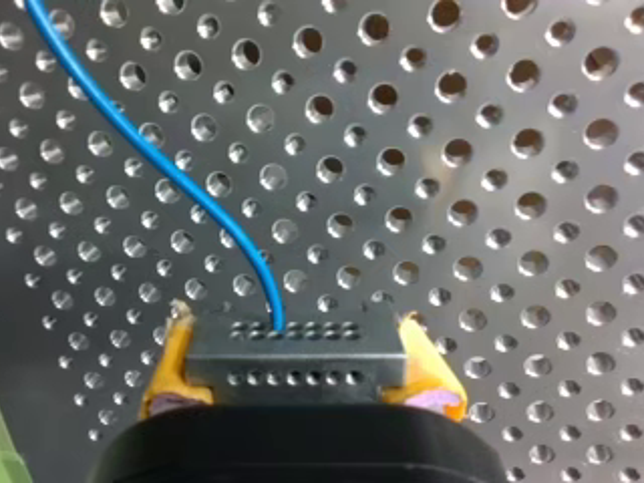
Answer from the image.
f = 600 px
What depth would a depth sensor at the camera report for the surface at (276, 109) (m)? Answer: 0.196
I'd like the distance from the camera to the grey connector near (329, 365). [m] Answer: 0.105
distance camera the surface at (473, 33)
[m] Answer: 0.178
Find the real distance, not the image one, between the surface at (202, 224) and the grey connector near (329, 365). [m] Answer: 0.124
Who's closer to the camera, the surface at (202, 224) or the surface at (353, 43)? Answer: surface at (353, 43)
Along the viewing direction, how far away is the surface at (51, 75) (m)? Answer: 0.204
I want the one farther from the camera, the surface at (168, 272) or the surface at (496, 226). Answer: surface at (168, 272)
